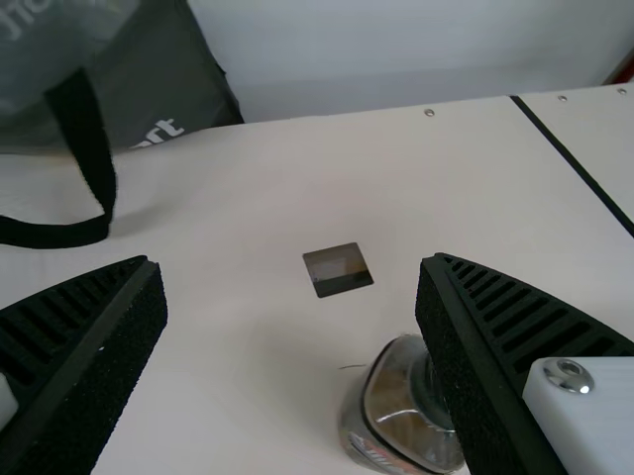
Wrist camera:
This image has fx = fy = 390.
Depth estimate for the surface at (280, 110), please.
73.7cm
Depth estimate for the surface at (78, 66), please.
22.6cm
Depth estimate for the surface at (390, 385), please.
20.8cm
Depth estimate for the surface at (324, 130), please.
50.6cm
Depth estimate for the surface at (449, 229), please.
44.5cm
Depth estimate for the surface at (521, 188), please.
49.9cm
